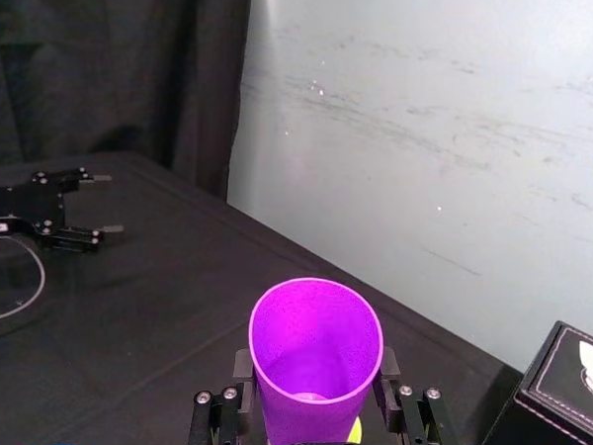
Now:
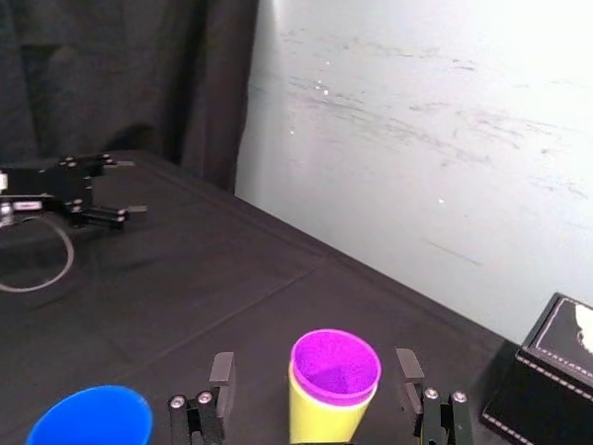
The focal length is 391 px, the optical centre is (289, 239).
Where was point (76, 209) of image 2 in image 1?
[46, 231]
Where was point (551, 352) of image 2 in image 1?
[553, 396]
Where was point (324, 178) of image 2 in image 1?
[319, 181]
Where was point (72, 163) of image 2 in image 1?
[44, 180]
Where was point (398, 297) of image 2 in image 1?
[392, 316]
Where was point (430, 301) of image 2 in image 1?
[425, 320]
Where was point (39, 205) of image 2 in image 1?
[5, 227]
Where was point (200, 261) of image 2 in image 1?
[184, 277]
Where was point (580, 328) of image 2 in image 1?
[584, 367]
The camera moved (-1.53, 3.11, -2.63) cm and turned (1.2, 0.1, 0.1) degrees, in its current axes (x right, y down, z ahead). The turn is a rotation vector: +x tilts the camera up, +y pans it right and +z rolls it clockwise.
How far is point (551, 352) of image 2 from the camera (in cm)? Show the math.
In image 1: (553, 396)
Lens distortion: small
With the camera's turn undone = (553, 396) rotated by (-1.2, -0.1, -0.1) degrees = (555, 405)
Shift in y = 405 - 352 = 53 px
Pixels from centre = 405 - 239 = 166 px
Depth = (focal length * move down - pixels from centre * move ahead) / shift = (391 * 3.11 - 166 * (-2.63)) / 53 = (1216.01 - (-436.58)) / 53 = 1652.59 / 53 = 31.2 cm
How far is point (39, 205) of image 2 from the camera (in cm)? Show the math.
In image 1: (5, 227)
Lens distortion: small
With the camera's turn undone = (5, 227) rotated by (-1.2, -0.1, -0.1) degrees = (4, 236)
Shift in x = 4 - 39 = -35 px
Pixels from centre = 4 - 289 = -285 px
Depth = (focal length * move right - pixels from centre * move ahead) / shift = (391 * (-1.53) - (-285) * (-2.63)) / (-35) = (-598.23 - 749.55) / (-35) = -1347.78 / (-35) = 38.5 cm
